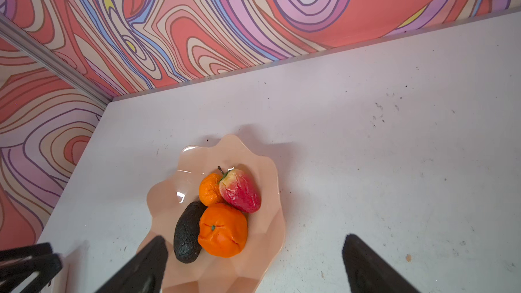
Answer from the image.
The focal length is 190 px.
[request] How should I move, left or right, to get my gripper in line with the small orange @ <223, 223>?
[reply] left
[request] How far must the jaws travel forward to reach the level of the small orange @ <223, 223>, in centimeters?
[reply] 13.4
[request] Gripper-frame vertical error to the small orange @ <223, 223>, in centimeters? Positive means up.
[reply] -14.3
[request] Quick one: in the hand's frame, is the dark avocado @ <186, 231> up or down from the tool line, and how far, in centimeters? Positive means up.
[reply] -17.8
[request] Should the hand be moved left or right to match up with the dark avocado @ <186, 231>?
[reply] left
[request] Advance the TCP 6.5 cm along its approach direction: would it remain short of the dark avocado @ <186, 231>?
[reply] yep
